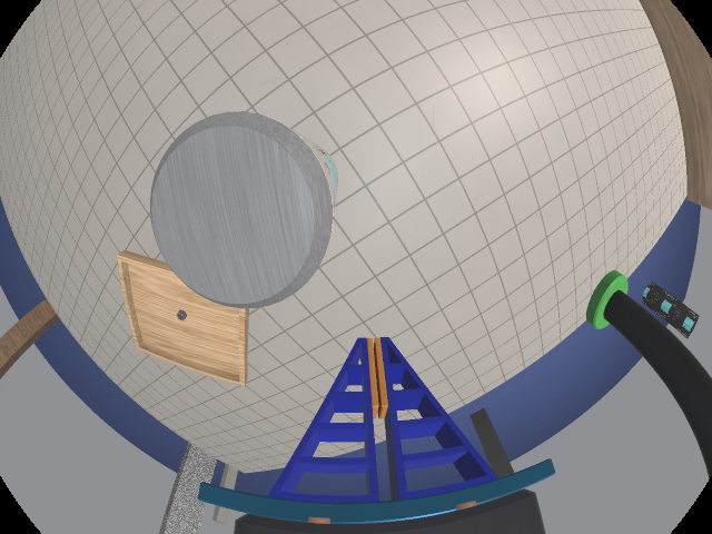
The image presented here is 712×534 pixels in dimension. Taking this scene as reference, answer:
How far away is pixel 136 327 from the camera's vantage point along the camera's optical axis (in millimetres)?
213

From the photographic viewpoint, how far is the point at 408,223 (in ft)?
0.641

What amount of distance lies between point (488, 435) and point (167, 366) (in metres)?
2.142

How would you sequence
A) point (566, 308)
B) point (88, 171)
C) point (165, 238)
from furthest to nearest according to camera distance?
point (566, 308), point (88, 171), point (165, 238)

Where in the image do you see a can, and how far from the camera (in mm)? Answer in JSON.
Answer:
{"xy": [244, 208], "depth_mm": 54}

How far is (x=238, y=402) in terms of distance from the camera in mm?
275

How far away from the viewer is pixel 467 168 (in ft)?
0.588

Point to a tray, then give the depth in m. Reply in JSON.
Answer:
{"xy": [176, 337], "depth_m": 0.226}

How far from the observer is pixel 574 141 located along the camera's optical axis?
16.7 centimetres

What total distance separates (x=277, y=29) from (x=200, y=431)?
0.528m

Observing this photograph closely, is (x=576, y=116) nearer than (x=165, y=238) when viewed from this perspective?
No

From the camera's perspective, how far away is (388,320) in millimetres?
232

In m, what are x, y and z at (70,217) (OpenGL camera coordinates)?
(-0.335, 0.058, -0.161)

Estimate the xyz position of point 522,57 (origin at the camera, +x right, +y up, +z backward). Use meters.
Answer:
(0.145, 0.183, -0.136)

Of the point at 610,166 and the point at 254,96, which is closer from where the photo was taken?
the point at 254,96

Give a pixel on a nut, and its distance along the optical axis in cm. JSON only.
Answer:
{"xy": [179, 315], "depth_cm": 21.2}

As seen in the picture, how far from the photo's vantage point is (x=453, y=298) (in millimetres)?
227

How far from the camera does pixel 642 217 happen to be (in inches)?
7.96

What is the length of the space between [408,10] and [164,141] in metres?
0.222

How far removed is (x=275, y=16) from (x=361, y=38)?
2.75 inches
